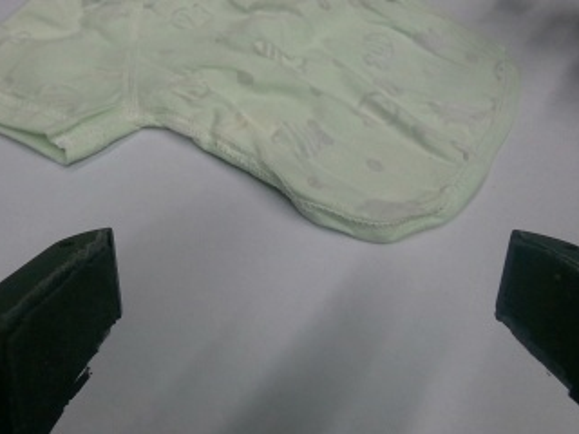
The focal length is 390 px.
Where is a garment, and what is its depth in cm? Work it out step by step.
Position in the image: (346, 94)
Edge pixels: (5, 23), (498, 146)
Size in the image = √((498 - 5)² + (146 - 23)²) = 508 px
True size ≈ 26.8 cm
Distance = focal length × true size / size in the image = 390 × 26.8 / 508 = 20.6 cm
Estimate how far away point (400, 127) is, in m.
0.203
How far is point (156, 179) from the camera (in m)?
0.169
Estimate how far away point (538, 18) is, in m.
0.302
